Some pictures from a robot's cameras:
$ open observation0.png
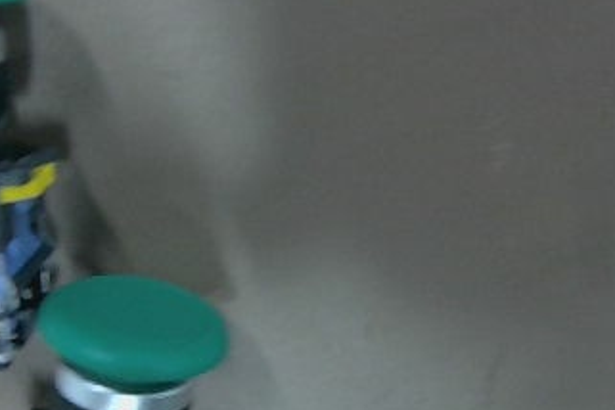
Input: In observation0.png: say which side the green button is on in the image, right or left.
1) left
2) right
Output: 1) left
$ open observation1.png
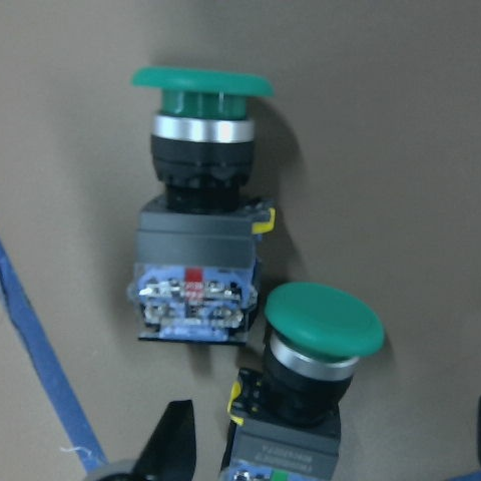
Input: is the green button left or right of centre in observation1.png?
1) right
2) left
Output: 1) right
